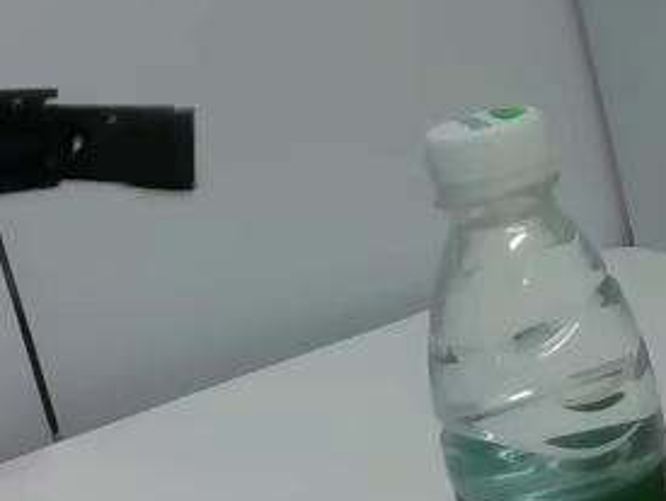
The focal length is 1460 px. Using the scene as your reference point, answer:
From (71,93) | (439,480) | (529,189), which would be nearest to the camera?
(529,189)

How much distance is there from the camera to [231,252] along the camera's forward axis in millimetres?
835

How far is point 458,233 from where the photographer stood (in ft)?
1.259

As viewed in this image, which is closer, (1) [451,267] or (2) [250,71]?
(1) [451,267]

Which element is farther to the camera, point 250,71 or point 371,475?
point 250,71

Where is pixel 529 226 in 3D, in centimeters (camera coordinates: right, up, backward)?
(5.1, 0.6, -37.8)

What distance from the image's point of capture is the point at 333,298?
2.805 ft

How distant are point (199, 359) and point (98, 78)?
169 millimetres

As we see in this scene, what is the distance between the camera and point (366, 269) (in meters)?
0.857

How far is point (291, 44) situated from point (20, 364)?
0.758 feet

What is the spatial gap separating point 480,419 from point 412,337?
429mm

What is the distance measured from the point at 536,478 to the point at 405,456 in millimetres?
273

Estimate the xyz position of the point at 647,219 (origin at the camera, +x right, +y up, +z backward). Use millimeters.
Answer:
(185, 18, -857)

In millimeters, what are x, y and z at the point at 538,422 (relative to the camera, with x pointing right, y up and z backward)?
(53, -44, -376)

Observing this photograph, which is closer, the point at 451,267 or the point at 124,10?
the point at 451,267

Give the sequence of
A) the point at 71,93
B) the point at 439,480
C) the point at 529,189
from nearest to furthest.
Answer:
1. the point at 529,189
2. the point at 439,480
3. the point at 71,93

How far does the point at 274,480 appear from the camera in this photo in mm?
660

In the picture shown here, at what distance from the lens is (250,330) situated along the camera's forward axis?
2.773 ft

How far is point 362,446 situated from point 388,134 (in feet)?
0.772

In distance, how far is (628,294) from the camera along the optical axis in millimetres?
791

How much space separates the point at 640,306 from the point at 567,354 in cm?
40.5

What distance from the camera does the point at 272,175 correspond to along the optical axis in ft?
2.738

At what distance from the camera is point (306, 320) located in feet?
2.798
